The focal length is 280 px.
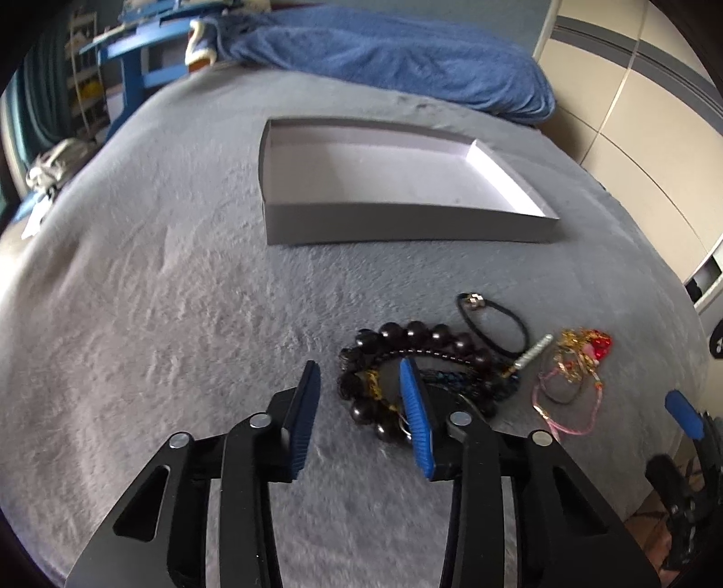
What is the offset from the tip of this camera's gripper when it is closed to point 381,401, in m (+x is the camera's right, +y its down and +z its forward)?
(0.010, 0.017, 0.003)

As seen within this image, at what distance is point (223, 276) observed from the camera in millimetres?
165

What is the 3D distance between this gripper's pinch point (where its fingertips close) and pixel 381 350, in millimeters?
24

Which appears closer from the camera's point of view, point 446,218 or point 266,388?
point 266,388

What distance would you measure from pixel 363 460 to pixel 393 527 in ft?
0.12

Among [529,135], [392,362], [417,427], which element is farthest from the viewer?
[529,135]

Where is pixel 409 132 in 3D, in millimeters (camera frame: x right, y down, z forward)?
(62, -216, 313)

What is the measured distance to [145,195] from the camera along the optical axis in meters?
0.20

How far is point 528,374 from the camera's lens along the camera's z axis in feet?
0.52

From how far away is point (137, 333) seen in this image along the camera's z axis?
0.13m

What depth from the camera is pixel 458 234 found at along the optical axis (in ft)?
0.72

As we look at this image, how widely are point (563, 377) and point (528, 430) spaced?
6.0 cm

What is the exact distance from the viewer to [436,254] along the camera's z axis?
211 millimetres

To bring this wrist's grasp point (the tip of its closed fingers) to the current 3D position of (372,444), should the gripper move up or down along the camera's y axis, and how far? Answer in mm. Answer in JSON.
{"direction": "down", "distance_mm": 35}

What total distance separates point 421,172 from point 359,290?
0.646 ft

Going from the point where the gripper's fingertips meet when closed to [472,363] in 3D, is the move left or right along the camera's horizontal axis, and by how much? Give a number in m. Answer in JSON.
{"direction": "right", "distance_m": 0.063}

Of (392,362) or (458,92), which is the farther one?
(458,92)

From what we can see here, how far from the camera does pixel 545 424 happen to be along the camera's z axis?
13.7 cm

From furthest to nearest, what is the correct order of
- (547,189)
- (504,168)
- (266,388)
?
(547,189), (504,168), (266,388)

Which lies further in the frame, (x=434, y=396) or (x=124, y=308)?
(x=124, y=308)

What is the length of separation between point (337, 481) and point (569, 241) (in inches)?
14.91

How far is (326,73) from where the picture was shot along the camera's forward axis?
684 mm

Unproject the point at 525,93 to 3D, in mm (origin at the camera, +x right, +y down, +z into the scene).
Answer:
(598, -746, 673)

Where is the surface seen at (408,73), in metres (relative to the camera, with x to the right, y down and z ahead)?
(0.158, -0.758, 0.699)

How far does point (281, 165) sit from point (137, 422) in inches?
10.08

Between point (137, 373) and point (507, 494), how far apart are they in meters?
0.21

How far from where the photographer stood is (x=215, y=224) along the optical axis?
192 millimetres
